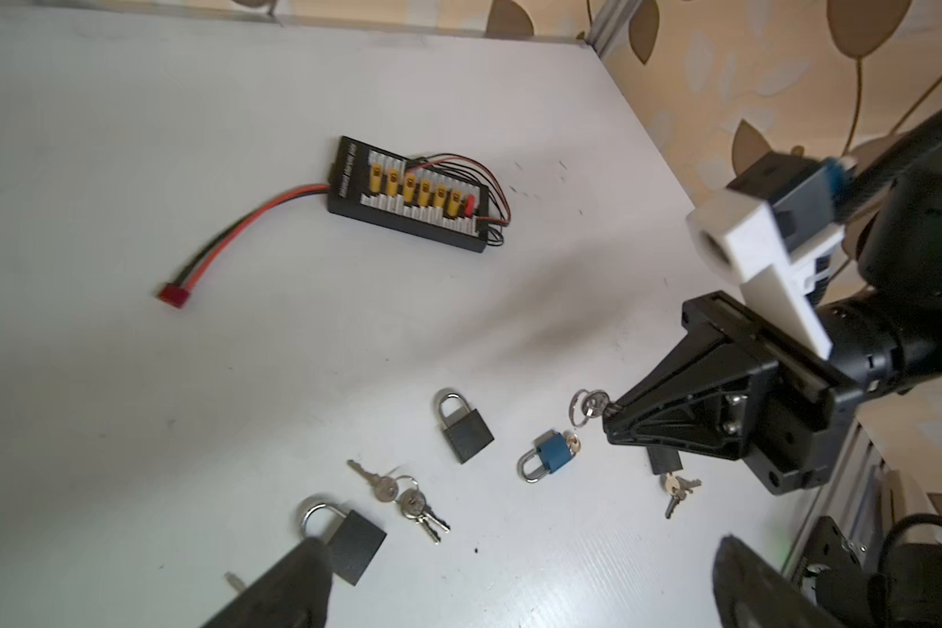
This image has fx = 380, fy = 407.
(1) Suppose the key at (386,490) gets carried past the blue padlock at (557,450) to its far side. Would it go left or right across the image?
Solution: Right
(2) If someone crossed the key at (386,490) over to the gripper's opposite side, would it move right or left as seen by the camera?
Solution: Right
